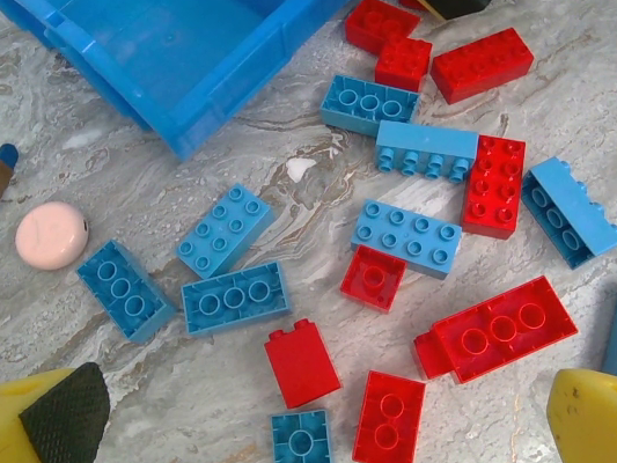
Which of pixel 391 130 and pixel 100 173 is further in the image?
pixel 100 173

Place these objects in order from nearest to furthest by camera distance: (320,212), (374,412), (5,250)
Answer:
(374,412) → (320,212) → (5,250)

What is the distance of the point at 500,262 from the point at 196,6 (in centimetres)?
32.6

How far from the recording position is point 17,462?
7.1 cm

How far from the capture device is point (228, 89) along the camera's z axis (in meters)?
0.30

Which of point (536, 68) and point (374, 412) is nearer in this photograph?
point (374, 412)

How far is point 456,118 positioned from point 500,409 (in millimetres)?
197

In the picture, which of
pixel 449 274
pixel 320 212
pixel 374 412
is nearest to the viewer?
pixel 374 412

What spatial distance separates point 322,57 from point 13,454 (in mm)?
343

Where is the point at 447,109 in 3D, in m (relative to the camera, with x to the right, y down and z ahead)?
(0.102, -0.090, 0.330)

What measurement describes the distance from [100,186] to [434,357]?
269mm

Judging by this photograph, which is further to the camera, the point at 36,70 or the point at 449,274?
the point at 36,70

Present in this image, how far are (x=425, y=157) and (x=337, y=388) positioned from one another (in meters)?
0.15

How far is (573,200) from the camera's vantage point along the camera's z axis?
26.5 cm

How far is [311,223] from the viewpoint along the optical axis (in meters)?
0.32

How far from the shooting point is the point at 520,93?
0.33 m

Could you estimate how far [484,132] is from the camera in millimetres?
321

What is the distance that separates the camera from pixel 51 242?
0.32 metres

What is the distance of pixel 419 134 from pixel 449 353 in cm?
14.1

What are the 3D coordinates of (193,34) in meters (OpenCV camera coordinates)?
(-0.097, -0.167, 0.382)

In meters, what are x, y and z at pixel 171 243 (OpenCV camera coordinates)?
(-0.097, 0.009, 0.324)

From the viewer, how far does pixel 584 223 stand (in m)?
0.26

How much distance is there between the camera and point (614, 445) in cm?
7.2
